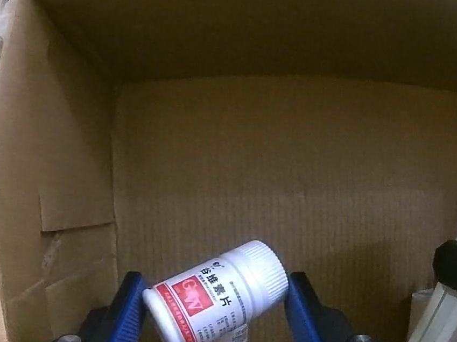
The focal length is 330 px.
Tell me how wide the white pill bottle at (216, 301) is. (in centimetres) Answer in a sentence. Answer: Width-wise, the white pill bottle at (216, 301) comes in at 2.5 centimetres.
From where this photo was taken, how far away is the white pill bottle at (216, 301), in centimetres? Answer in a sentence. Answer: The depth of the white pill bottle at (216, 301) is 10.1 centimetres.
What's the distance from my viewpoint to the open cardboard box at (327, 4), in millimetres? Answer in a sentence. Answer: The estimated depth of the open cardboard box at (327, 4) from the camera is 101 millimetres.
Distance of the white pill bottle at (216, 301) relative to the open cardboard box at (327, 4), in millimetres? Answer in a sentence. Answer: In the real scene, the open cardboard box at (327, 4) and the white pill bottle at (216, 301) are separated by 110 millimetres, point to point.
